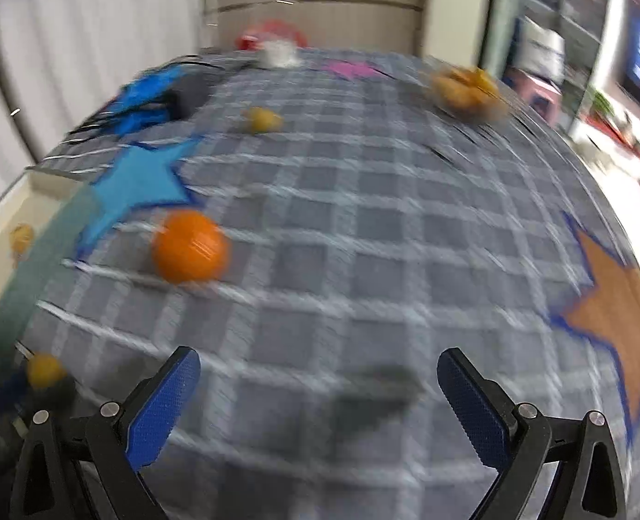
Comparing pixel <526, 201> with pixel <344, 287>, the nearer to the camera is pixel <344, 287>.
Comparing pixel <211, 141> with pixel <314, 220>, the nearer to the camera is pixel <314, 220>.
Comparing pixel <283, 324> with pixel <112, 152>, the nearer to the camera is pixel <283, 324>.
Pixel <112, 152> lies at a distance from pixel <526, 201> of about 414 millimetres.
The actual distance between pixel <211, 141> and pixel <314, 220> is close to 143 millimetres.
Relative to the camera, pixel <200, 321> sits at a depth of 132 millimetres.
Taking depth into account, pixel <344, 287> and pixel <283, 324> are 36 millimetres apart.
